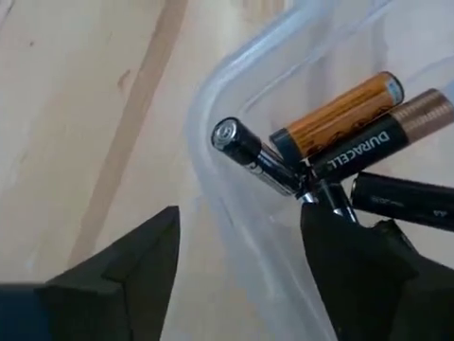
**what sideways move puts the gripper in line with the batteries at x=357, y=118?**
Right 0.046 meters

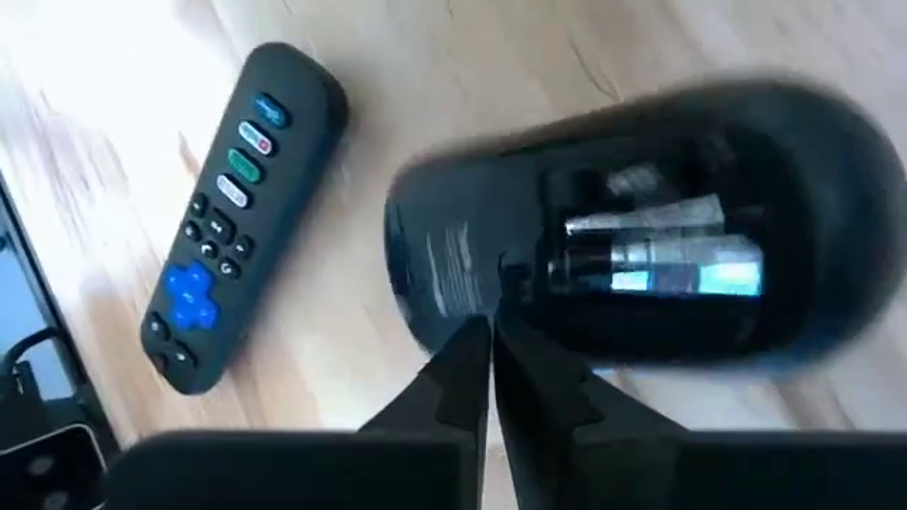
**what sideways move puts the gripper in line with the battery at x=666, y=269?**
Right 0.033 meters

